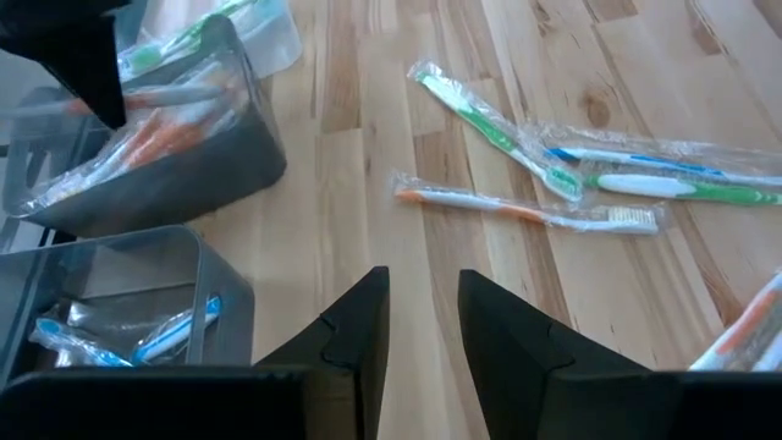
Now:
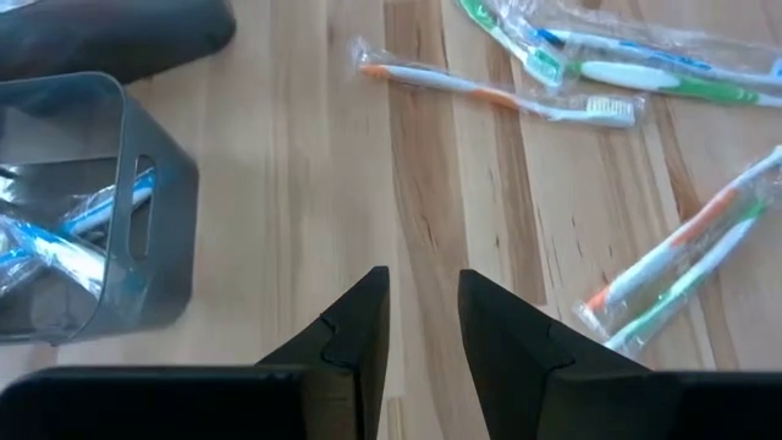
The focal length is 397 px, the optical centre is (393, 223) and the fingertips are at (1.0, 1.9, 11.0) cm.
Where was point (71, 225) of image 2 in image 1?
[143, 352]
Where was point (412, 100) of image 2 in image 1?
[445, 221]
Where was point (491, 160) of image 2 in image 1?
[524, 272]
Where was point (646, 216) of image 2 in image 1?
[687, 321]
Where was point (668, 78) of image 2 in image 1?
[684, 186]
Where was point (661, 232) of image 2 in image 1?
[705, 337]
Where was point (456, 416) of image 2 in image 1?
out of view
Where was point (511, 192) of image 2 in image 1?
[546, 302]
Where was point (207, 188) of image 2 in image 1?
[261, 310]
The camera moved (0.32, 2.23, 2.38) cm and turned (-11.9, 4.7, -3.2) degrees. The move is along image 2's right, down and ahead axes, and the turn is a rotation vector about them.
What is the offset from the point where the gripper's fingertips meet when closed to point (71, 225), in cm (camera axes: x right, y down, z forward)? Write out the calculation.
In image 1: (143, 352)
Lens distortion: small
With the camera's turn undone = (143, 352) rotated by (11.9, -4.7, 3.2) degrees = (102, 255)
Disparity in x = 102 - 71 = 31 px
Pixels from centre = 102 - 393 = -291 px
Depth = (focal length * move right - pixels from centre * move ahead) / disparity = (397 * 0.32 - (-291) * 2.38) / 31 = (127.04 - (-692.58)) / 31 = 819.62 / 31 = 26.4 cm
Right of the camera ≈ -21.7 cm
Down from the camera ≈ 0.1 cm
From the fingertips = (right, down, depth) - fingertips = (-21.7, 0.1, 26.4) - (1.0, 1.9, 11.0) = (-22.7, -1.8, 15.4) cm
Would the fingertips close on that exact spot? no
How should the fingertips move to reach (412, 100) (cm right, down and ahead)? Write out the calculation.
In image 1: (445, 221)
Lens distortion: small
With the camera's turn undone = (445, 221) rotated by (11.9, -4.7, 3.2) degrees = (415, 140)
Disparity in y = 140 - 100 = 40 px
Pixels from centre = 140 - 223 = -83 px
Depth = (focal length * move down - pixels from centre * move ahead) / disparity = (397 * 2.23 - (-83) * 2.38) / 40 = (885.31 - (-197.54)) / 40 = 1082.85 / 40 = 27.1 cm
Right of the camera = (x - centre x) * depth / focal length = (412 - 393) * 27.1 / 397 = 1.3 cm
Down from the camera = (y - centre y) * depth / focal length = (100 - 223) * 27.1 / 397 = -8.4 cm
From the fingertips = (right, down, depth) - fingertips = (1.3, -8.4, 27.1) - (1.0, 1.9, 11.0) = (0.3, -10.3, 16.1) cm
Would the fingertips close on that exact spot? no
